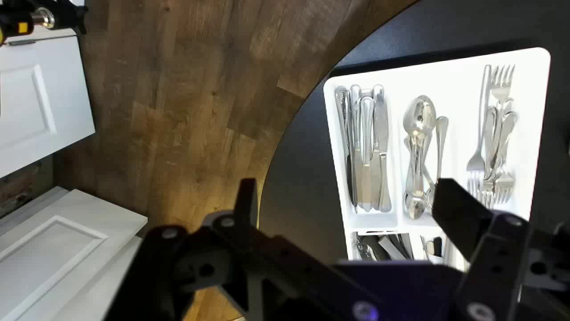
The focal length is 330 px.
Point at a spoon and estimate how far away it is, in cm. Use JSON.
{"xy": [420, 113], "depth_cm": 50.5}
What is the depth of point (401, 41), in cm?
47.9
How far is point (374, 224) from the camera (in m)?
0.591
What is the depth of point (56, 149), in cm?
146.1
